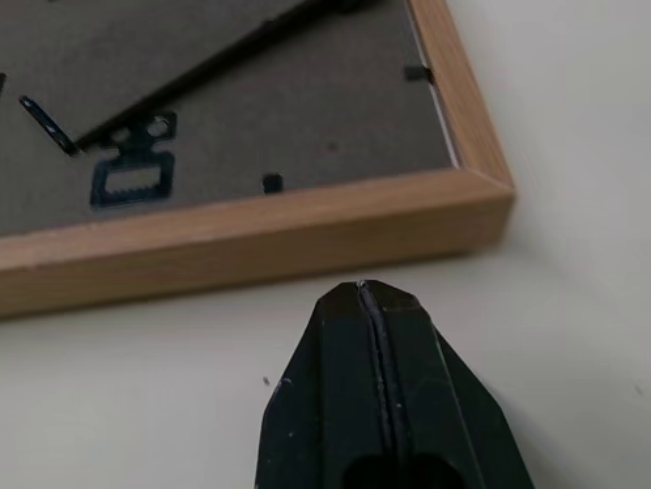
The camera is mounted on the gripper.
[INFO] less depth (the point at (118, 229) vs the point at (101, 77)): point at (118, 229)
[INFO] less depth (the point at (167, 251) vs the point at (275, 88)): point at (167, 251)
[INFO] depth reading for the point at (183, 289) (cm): 12.5
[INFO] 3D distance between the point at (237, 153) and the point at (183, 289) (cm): 3.6
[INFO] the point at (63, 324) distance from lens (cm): 12.8
